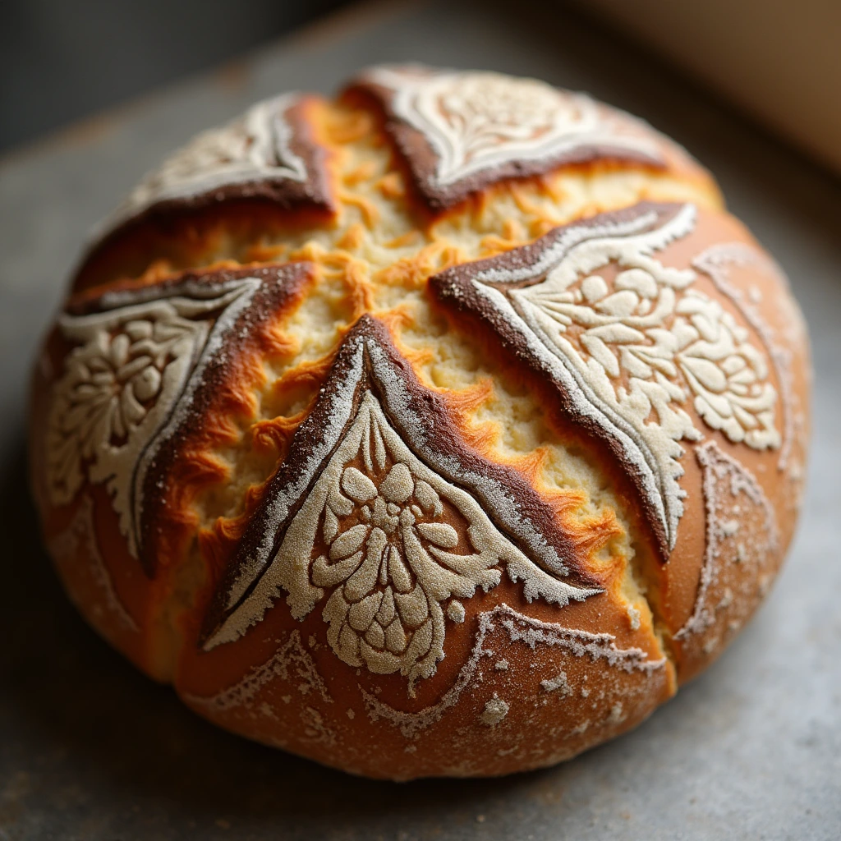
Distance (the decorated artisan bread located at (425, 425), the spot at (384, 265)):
5.9 cm
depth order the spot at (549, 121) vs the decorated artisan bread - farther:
The spot at (549, 121)
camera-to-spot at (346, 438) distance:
40.2 cm
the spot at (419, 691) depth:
40.4 cm
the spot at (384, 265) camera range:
43.4 cm
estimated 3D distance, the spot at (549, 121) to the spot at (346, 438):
13.4 cm
